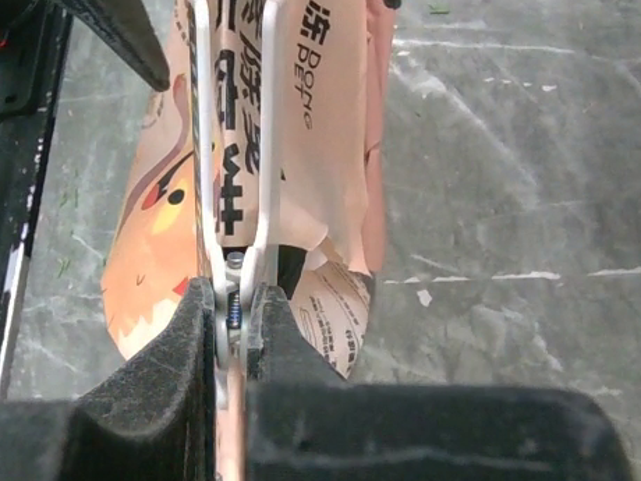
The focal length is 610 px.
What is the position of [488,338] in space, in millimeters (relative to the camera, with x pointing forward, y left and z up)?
(298, -79, -46)

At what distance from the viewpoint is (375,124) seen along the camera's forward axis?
27.5cm

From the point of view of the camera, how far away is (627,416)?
274mm

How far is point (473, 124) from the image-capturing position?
33.2 centimetres

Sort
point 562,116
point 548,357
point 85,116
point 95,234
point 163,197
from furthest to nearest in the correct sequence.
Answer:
point 85,116 → point 95,234 → point 562,116 → point 548,357 → point 163,197

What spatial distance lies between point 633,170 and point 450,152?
8.7 cm

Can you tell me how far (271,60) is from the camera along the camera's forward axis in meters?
0.137

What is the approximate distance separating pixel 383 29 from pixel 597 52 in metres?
0.133

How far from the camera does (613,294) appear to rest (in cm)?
28.9

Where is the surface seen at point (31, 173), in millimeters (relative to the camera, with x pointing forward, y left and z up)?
(409, 204, 47)

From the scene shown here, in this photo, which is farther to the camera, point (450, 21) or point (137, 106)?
point (137, 106)

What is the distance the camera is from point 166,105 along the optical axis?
0.291 m

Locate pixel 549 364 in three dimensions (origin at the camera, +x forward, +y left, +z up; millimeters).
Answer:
(288, -104, -57)

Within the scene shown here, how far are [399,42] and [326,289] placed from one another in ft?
0.616

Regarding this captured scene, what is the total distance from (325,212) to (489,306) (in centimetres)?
11.5

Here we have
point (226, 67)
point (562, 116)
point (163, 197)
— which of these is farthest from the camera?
point (562, 116)

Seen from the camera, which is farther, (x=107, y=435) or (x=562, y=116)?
(x=562, y=116)

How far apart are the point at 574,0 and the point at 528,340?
18.8 centimetres

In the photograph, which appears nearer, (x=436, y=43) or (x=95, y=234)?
(x=436, y=43)

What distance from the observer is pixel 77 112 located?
416mm

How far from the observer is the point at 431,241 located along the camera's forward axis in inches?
12.56

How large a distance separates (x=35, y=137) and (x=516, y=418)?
448 mm

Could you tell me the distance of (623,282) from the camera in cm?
28.9
